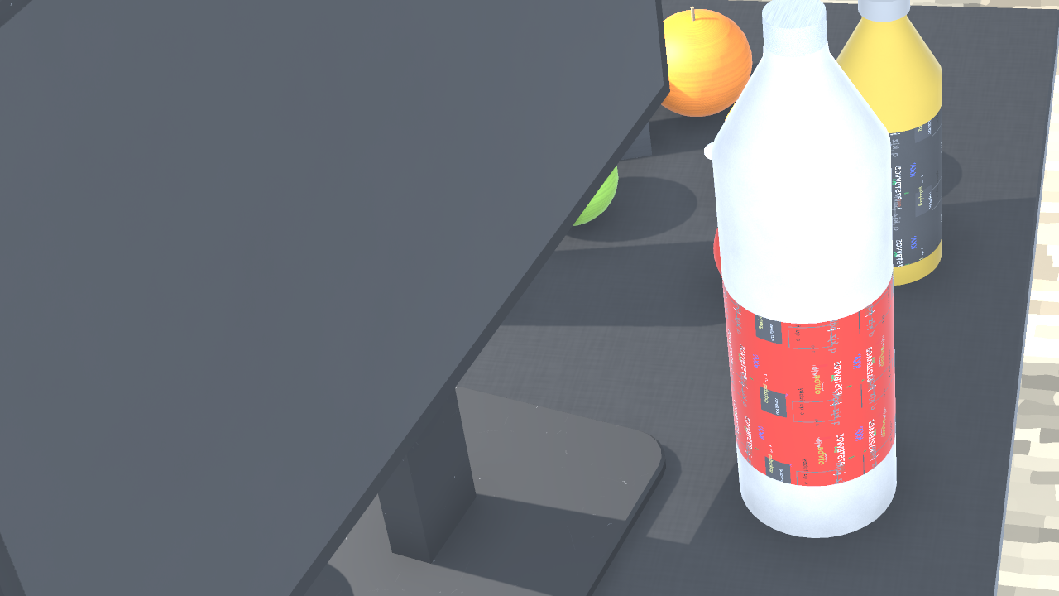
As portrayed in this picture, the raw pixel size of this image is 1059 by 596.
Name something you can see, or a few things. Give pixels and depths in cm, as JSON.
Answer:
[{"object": "bottle", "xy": [807, 285], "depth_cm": 102.6}]

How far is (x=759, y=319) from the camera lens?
1053mm

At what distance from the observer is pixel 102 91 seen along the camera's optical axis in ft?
2.58

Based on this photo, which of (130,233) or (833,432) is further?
(833,432)

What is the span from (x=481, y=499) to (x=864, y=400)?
23.3cm

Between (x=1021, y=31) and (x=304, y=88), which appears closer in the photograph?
(x=304, y=88)

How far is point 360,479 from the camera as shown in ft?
3.39

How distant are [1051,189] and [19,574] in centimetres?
190.4

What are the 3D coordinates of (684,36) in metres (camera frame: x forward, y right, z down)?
(1.421, 0.106, -0.179)

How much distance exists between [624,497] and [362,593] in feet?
0.51

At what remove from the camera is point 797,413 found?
1083mm

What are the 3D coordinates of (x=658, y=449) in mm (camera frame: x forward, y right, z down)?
(1195, 74, 87)

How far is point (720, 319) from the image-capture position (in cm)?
129.2

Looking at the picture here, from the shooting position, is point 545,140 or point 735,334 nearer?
point 735,334

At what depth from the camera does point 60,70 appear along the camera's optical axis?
0.76 metres

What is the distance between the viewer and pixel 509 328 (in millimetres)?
1311

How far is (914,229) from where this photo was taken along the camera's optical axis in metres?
1.27

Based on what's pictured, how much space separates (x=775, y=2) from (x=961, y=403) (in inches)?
12.94
